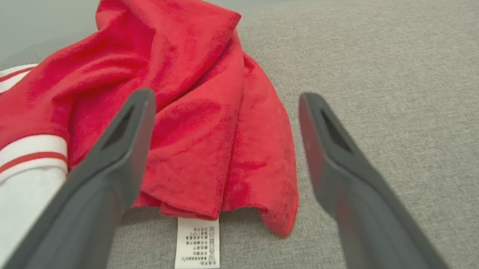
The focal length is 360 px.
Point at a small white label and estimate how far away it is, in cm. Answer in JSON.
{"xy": [197, 242], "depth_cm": 20.1}
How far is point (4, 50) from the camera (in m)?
0.701
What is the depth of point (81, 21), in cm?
69.3
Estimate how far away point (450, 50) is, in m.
0.302
